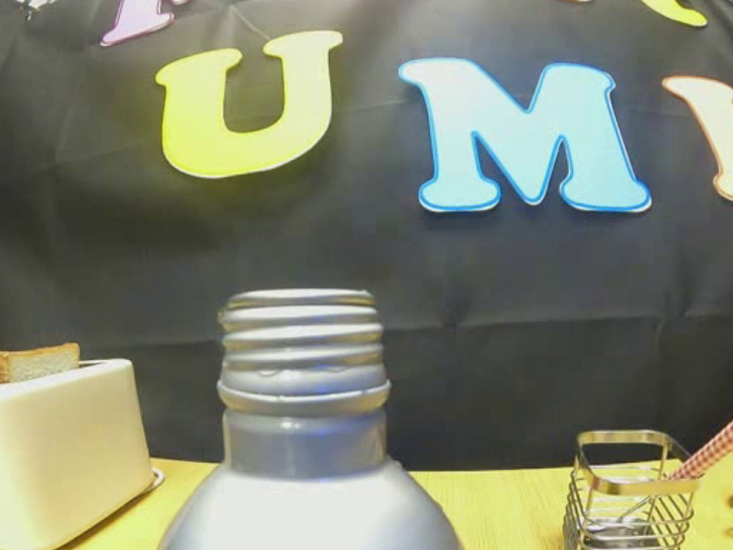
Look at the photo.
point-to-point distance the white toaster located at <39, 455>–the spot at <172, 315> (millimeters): 368
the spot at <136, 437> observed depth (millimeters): 416
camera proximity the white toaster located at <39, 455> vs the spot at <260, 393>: spot at <260, 393>
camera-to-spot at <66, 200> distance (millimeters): 703
